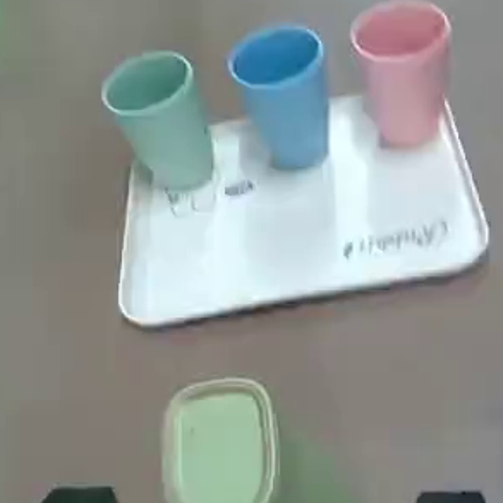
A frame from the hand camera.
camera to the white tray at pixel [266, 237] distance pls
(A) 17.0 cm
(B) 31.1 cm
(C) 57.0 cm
C
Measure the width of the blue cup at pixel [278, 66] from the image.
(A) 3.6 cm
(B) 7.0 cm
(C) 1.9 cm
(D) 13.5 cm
B
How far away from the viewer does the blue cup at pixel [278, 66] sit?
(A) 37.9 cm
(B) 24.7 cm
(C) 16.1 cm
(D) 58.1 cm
D
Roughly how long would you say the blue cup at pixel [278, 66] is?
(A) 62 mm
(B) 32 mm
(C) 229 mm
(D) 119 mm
D
